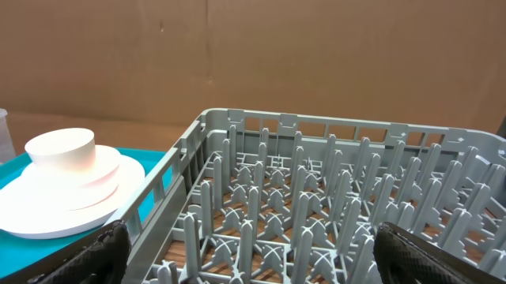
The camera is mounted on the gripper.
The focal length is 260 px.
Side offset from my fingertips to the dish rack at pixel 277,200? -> right: 36 mm
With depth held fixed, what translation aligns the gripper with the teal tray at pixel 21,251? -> left: 263 mm / down: 165 mm
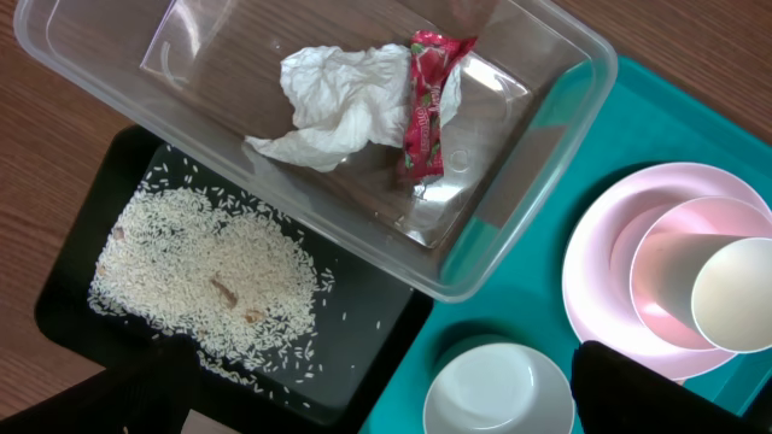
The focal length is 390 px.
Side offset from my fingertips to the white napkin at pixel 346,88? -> left: 30 mm
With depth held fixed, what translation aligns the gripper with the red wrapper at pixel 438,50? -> right: 38 mm / up: 57 mm
